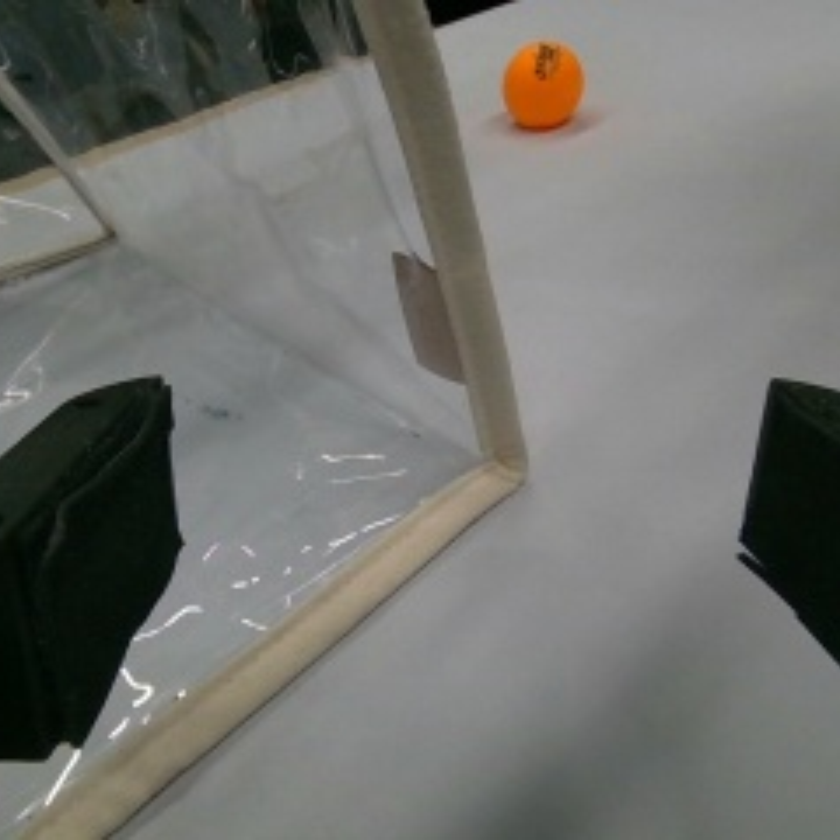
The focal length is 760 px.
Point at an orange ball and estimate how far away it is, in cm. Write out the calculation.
Position in the image: (540, 78)
Endpoints: (505, 85), (582, 85)
Apparent size = 582 - 505 = 77 px
Real size ~ 3.7 cm
Distance = focal length * real size / apparent size = 760 * 3.7 / 77 = 36.5 cm
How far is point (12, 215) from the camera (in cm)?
38.4
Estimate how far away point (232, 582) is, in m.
0.180
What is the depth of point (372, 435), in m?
0.215
